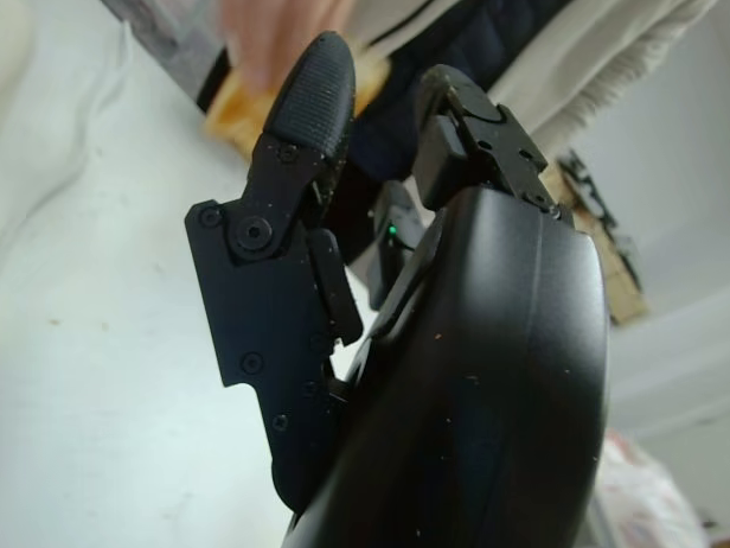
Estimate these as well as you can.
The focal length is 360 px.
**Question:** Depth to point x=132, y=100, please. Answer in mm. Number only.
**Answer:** 358

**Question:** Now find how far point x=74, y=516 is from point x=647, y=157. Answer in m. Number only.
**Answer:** 3.371

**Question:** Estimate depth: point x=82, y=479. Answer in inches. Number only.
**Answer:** 7.3

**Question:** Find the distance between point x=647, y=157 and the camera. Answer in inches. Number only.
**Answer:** 101.1

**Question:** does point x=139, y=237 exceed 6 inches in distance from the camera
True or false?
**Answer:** True.

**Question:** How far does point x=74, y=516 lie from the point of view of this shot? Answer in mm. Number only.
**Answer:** 175

